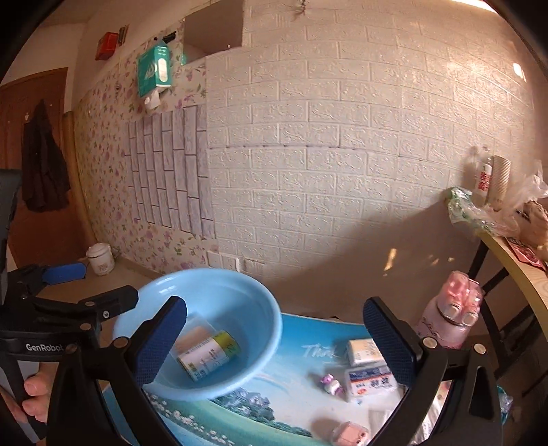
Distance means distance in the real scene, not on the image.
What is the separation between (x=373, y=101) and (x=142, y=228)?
1.331 metres

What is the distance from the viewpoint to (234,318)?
362 millimetres

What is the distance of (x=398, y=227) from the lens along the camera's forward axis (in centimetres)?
63.0

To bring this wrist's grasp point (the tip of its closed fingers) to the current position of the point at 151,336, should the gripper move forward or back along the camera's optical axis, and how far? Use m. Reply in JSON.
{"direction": "back", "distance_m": 0.059}

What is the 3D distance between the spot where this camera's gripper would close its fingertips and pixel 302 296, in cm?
81.1

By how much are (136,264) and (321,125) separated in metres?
1.522

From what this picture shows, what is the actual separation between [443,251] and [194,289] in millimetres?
811

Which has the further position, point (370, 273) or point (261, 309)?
point (370, 273)

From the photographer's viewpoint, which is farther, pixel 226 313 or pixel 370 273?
pixel 370 273

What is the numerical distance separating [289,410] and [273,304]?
164mm

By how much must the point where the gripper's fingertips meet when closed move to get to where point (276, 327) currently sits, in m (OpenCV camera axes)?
(0.002, 0.081, 0.124)

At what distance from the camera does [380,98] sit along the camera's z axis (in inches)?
18.78

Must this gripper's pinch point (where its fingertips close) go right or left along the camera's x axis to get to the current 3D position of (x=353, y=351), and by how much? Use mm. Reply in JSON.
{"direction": "right", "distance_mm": 125}

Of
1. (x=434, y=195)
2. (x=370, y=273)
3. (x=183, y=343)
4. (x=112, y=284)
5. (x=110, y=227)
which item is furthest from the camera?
(x=110, y=227)

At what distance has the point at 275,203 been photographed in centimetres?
75.5

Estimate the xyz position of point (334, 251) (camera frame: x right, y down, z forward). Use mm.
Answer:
(221, 60, 755)

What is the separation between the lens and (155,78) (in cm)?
56.4

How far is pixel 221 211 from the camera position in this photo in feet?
2.792

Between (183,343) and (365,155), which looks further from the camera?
(365,155)

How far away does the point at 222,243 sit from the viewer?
92.4cm

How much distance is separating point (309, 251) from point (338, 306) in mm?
295

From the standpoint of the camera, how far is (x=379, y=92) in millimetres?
468

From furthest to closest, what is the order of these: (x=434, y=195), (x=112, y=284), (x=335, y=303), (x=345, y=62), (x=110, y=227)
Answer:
(x=110, y=227), (x=112, y=284), (x=335, y=303), (x=434, y=195), (x=345, y=62)

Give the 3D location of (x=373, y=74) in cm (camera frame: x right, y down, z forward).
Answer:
(30.2, -49.2, 44.5)

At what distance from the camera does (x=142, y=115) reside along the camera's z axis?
0.771 meters

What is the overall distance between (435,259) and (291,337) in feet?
2.102

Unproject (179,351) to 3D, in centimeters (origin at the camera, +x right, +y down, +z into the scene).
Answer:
(-15.7, 19.1, 28.4)
